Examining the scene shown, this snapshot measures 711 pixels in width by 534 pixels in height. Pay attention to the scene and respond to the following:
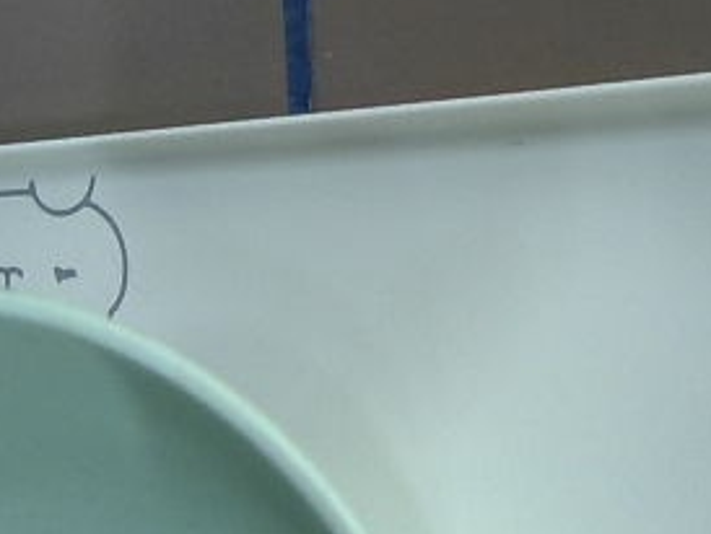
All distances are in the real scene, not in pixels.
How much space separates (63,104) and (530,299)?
182 mm

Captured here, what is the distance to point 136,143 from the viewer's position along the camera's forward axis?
38.4cm

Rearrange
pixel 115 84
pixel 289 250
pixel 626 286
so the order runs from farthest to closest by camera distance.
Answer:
1. pixel 115 84
2. pixel 289 250
3. pixel 626 286

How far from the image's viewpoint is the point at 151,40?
15.09 inches

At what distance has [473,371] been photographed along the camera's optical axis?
322mm

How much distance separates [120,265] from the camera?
0.39 meters

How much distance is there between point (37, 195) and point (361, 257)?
131 millimetres

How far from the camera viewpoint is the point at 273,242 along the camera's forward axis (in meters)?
0.36

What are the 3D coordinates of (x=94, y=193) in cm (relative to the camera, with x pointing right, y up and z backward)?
(-8.6, 2.4, -39.3)

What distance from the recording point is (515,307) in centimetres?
31.5

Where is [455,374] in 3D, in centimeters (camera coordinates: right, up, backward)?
(2.7, -2.9, -32.5)

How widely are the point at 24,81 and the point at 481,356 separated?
0.644 ft

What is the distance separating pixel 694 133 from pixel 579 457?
8.6 centimetres

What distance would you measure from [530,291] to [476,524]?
0.208 feet

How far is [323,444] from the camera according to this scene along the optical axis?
13.67 inches

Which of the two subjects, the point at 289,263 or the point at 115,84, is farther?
the point at 115,84

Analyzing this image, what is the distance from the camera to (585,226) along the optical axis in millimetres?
305

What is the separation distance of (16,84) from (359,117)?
5.66 inches

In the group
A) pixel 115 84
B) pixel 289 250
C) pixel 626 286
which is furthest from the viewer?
pixel 115 84

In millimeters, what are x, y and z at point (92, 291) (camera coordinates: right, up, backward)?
(-86, -8, -394)

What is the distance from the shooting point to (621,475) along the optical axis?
30.1 centimetres

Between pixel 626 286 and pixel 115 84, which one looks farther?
pixel 115 84

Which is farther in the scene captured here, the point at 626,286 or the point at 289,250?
the point at 289,250
